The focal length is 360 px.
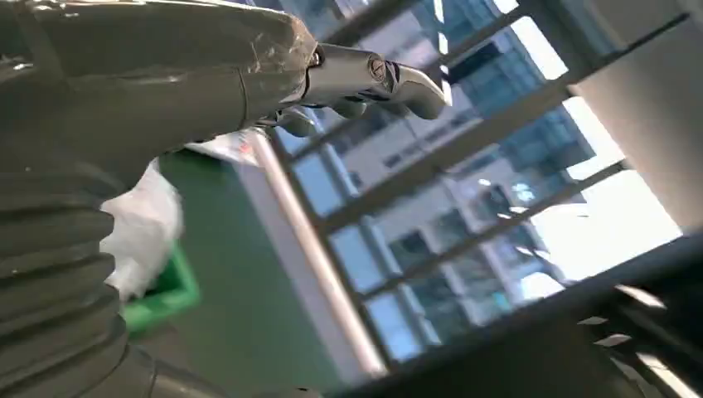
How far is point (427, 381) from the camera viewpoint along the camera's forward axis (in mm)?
302

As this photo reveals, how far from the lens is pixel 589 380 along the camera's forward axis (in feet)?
0.860

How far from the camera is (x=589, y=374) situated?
262mm

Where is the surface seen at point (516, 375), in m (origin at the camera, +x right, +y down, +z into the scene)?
(0.126, 0.138, 0.278)

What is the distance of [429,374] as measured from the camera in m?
0.301

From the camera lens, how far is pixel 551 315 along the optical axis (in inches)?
10.67

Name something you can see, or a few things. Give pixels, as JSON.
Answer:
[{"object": "white parcel", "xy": [144, 228]}]

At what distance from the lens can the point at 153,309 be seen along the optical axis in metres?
0.332

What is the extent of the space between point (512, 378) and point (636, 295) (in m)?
0.111

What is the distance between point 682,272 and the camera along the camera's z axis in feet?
0.814

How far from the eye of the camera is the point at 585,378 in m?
0.263

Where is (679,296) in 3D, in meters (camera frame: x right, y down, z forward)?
(0.229, 0.068, 0.249)
